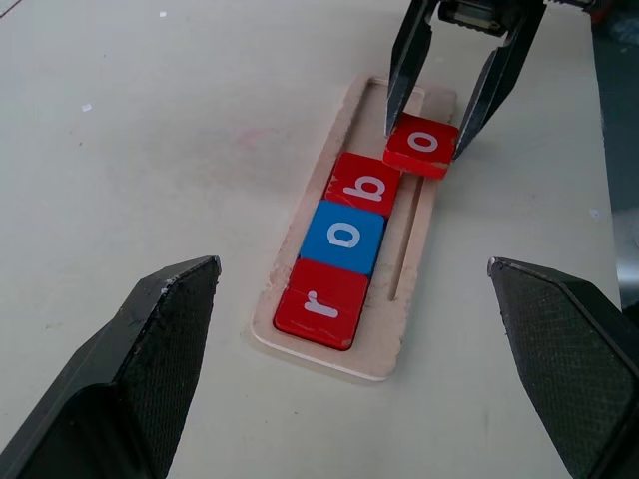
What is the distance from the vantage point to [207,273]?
9.5 cm

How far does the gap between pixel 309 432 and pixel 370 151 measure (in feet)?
0.446

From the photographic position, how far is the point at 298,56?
0.812 ft

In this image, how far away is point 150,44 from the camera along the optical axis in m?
0.251

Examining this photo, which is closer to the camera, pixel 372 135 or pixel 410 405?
pixel 410 405

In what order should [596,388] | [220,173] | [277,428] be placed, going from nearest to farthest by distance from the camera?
[596,388] → [277,428] → [220,173]

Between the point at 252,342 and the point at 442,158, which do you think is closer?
the point at 252,342

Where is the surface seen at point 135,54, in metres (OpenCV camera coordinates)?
(-0.116, -0.118, 0.247)

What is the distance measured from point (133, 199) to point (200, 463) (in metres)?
0.124

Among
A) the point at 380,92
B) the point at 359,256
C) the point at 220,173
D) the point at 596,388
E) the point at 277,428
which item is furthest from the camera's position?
the point at 380,92

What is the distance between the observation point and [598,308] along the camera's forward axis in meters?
0.068

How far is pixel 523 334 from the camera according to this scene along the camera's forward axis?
8.7cm

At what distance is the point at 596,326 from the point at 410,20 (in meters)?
0.164

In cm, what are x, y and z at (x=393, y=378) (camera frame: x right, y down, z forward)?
(2.9, 5.4, 15.2)

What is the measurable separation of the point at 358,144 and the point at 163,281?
15.2cm

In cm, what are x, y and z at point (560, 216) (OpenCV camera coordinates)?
(11.9, -1.2, 19.2)

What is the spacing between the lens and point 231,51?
24.9cm

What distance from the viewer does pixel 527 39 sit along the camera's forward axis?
171mm

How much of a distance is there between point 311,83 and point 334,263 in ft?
0.416

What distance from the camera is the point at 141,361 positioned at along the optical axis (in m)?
0.063

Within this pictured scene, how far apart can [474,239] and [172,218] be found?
0.143m

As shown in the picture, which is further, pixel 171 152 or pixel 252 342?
pixel 171 152

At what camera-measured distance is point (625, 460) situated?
6.0 centimetres
